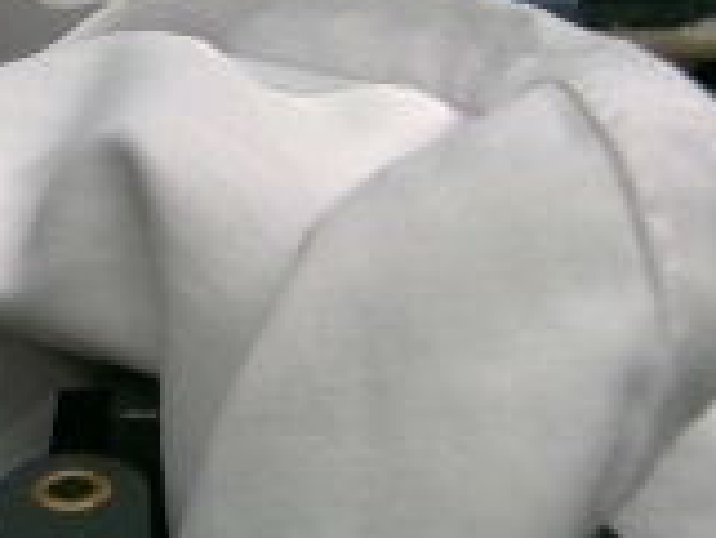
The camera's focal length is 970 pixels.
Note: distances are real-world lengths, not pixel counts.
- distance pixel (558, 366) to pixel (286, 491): 19 mm
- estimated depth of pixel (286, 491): 64 mm
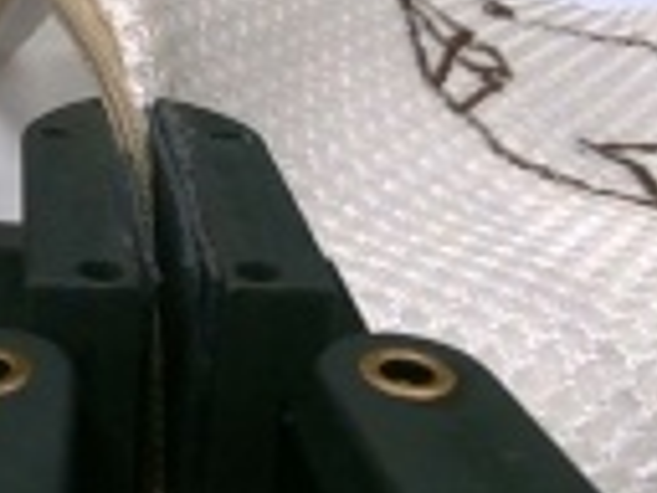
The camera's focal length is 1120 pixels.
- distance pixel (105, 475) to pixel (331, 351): 18 mm
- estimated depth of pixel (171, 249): 90 mm
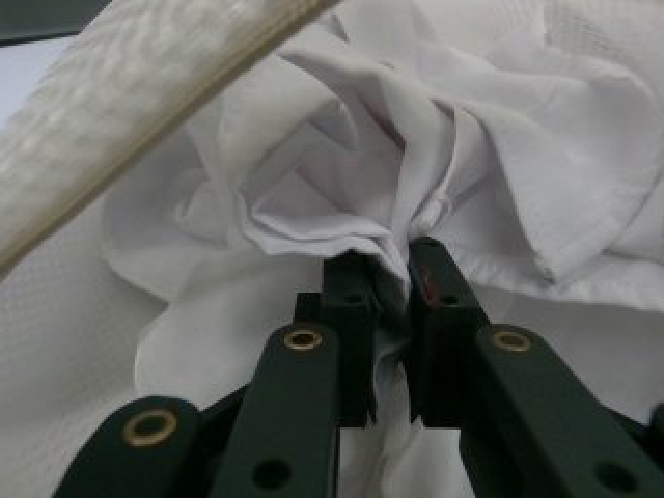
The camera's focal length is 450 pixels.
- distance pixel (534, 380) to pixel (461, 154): 75 mm
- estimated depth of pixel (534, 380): 62 mm
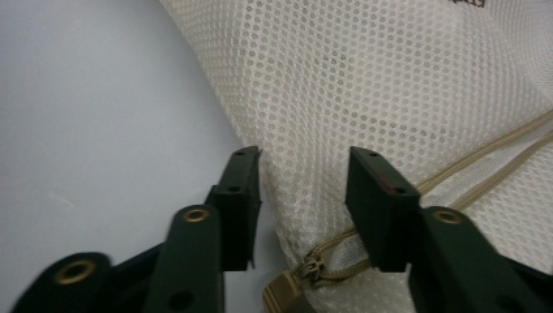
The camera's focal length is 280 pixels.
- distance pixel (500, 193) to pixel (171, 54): 200 mm
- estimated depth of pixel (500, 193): 120 mm
